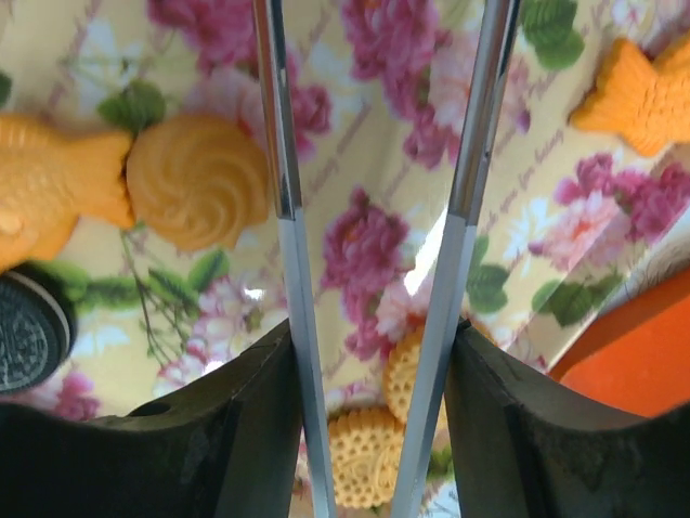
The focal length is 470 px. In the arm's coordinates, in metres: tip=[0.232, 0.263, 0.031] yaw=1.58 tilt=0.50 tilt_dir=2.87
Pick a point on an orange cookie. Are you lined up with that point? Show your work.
Orange cookie: pixel (198, 181)
Spot straight below the gripper: (365, 292)
Error right in the image ≈ -0.049 m
Error up in the image ≈ 0.045 m
Image right, in the arm's axes = (cos(yaw), sin(yaw)) = (cos(1.58), sin(1.58)) = (-0.009, 1.000)
Image up, in the arm's axes = (-sin(yaw), cos(yaw)) = (-1.000, -0.009)
Move = error right · image right + error up · image up = -0.049 · (-0.009, 1.000) + 0.045 · (-1.000, -0.009) = (-0.045, -0.049) m
Target = tip + move = (0.232, 0.263) + (-0.045, -0.049) = (0.187, 0.214) m
Length of the move = √((-0.045)² + (-0.049)²) = 0.067 m
Lined up (within 0.02 m)? 0.067 ≥ 0.02, so no
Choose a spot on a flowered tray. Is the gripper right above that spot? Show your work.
Flowered tray: pixel (96, 64)
Spot straight below the gripper: (365, 292)
Error right in the image ≈ -0.074 m
Error up in the image ≈ 0.077 m
Image right, in the arm's axes = (cos(yaw), sin(yaw)) = (cos(1.58), sin(1.58)) = (-0.009, 1.000)
Image up, in the arm's axes = (-sin(yaw), cos(yaw)) = (-1.000, -0.009)
Move = error right · image right + error up · image up = -0.074 · (-0.009, 1.000) + 0.077 · (-1.000, -0.009) = (-0.076, -0.075) m
Target = tip + move = (0.232, 0.263) + (-0.076, -0.075) = (0.156, 0.188) m
Length of the move = √((-0.076)² + (-0.075)²) = 0.107 m
Lined up (within 0.02 m)? 0.107 ≥ 0.02, so no
